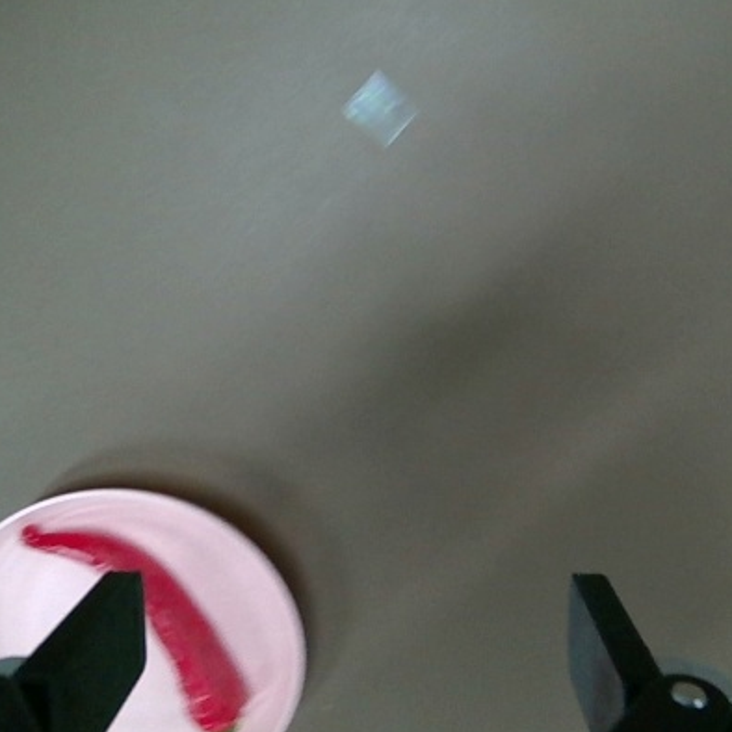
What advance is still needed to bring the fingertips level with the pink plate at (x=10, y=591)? 23.1 cm
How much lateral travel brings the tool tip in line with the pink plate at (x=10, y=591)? left 21.4 cm
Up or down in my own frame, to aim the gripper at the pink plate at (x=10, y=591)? down
